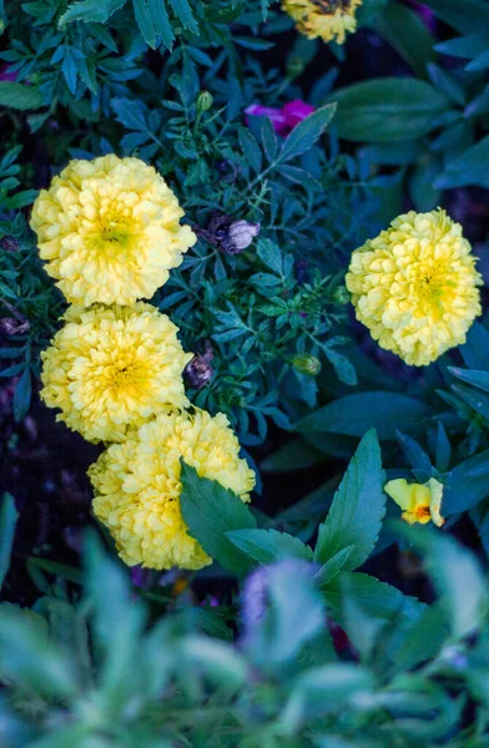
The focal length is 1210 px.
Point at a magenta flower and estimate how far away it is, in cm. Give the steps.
Location: (282, 115)
Endpoints: (247, 115), (313, 110)
Span in the image = sqrt((313 - 247)^2 + (115 - 110)^2) = 66 px
True span: about 2.9 cm
Distance from the camera = focal length * true span / span in the image = 1210 * 2.9 / 66 = 53.2 cm
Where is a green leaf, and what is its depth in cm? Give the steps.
Location: (356, 508)
Endpoints: (343, 569), (374, 431)
Span in the image = sqrt((374 - 343)^2 + (569 - 431)^2) = 141 px
True span: about 5.1 cm
Distance from the camera = focal length * true span / span in the image = 1210 * 5.1 / 141 = 43.8 cm
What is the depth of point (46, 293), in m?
0.475
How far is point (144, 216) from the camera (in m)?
0.411
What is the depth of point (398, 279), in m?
0.444
